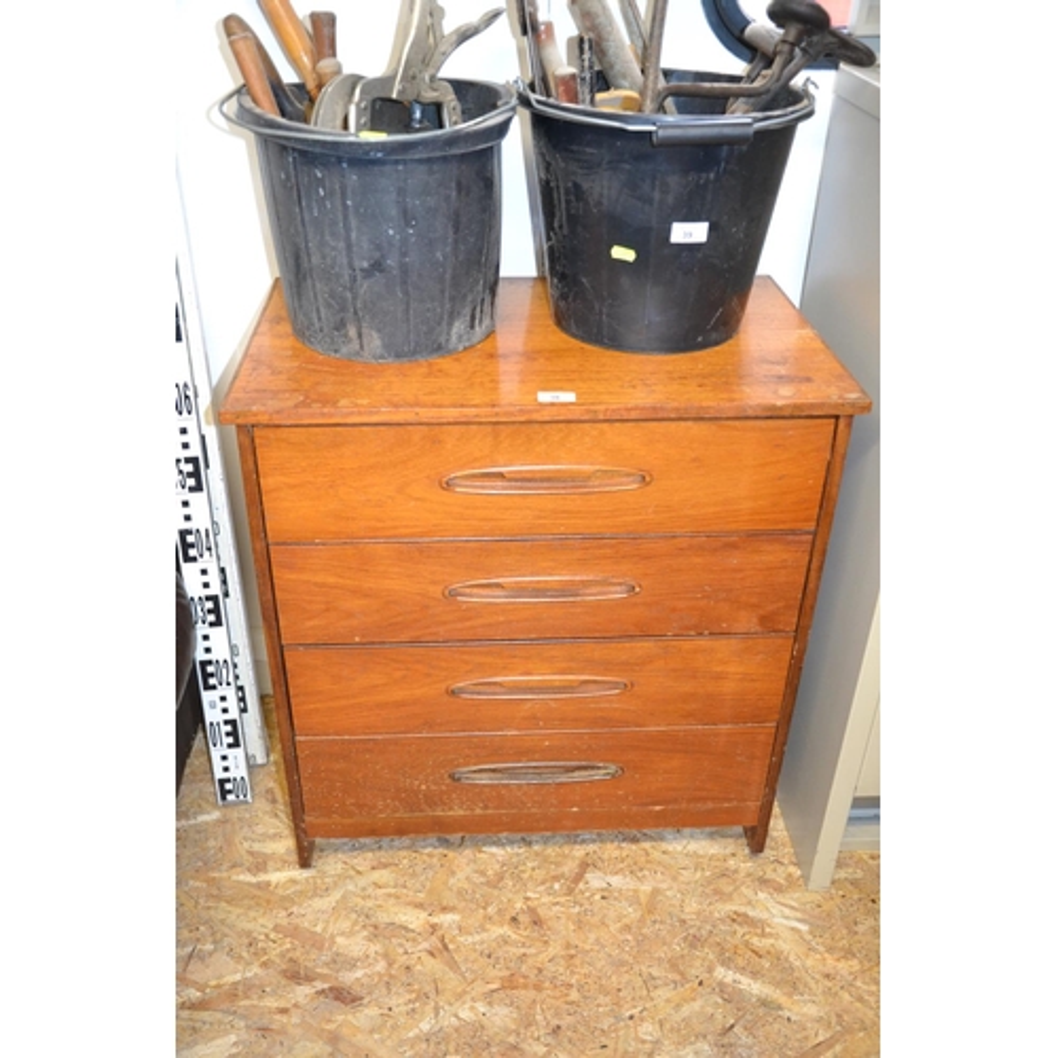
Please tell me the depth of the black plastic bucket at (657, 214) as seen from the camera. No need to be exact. around 1.7 m
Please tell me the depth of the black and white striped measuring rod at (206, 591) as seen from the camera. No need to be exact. around 2.1 m
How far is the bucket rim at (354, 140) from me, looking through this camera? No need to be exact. around 1.6 m
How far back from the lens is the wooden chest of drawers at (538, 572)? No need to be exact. around 1.8 m
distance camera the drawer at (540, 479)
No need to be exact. around 1.8 m
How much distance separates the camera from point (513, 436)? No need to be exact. around 1.7 m
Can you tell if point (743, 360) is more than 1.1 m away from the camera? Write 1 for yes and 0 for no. 1
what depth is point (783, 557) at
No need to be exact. around 1.8 m
